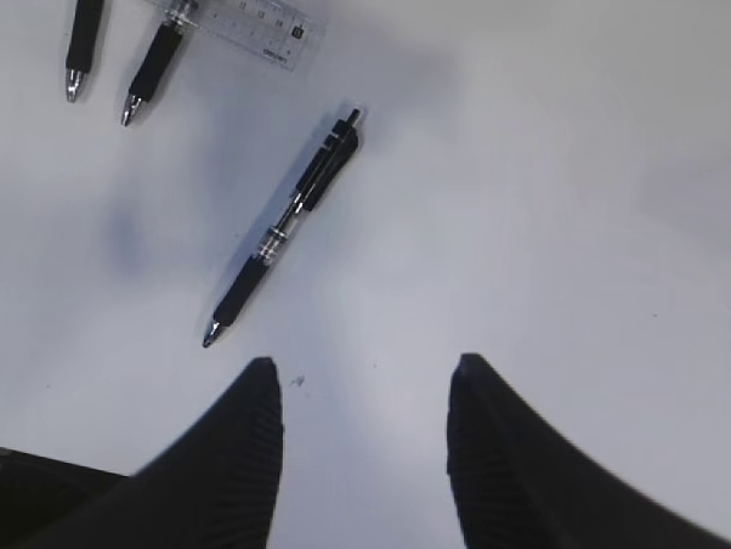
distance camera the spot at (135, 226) 12.4 inches
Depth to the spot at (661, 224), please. 12.5 inches
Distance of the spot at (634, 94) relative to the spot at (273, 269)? 8.3 inches
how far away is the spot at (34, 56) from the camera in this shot 12.0 inches
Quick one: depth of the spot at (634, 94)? 12.2 inches
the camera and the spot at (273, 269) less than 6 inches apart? no
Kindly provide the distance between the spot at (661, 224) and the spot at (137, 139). 11.0 inches
